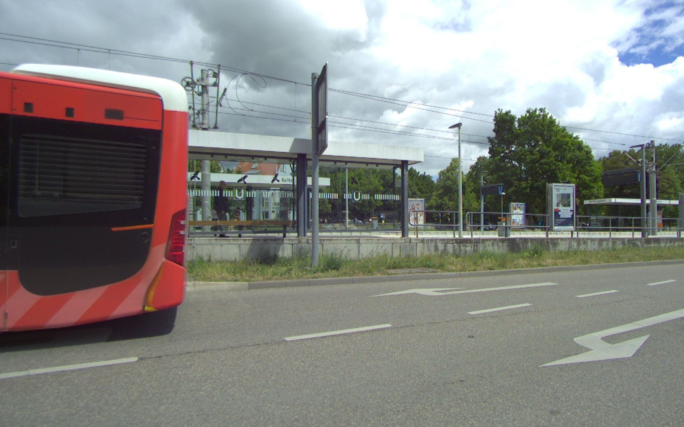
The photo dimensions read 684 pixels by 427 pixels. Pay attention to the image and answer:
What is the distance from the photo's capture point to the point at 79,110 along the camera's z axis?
4.02m

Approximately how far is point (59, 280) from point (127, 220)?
0.87 m

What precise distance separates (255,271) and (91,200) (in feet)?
15.1

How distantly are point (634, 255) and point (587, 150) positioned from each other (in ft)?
111

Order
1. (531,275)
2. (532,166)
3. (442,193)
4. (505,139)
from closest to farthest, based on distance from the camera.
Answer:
(531,275)
(532,166)
(505,139)
(442,193)

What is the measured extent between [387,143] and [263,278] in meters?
6.28

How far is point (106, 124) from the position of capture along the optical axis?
13.4 ft

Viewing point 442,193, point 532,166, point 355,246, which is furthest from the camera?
point 442,193

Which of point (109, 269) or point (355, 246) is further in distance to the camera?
point (355, 246)

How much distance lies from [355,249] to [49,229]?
8.44 meters

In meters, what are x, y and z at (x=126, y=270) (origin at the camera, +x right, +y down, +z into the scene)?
(-2.41, 0.61, 4.19)

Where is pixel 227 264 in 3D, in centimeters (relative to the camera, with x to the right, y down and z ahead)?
(-266, 114, 865)

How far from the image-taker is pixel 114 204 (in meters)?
4.15

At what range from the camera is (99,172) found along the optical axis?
4.16m

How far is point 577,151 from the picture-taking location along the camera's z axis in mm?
41357

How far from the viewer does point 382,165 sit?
45.8 ft

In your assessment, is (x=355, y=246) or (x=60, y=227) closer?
(x=60, y=227)

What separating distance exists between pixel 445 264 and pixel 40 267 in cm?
876

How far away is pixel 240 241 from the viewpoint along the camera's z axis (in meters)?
10.3

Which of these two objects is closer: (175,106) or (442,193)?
(175,106)

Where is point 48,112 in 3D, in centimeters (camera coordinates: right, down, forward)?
(-305, -101, 391)

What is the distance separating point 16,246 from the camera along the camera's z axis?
3.80 metres

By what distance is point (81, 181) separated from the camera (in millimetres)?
4079
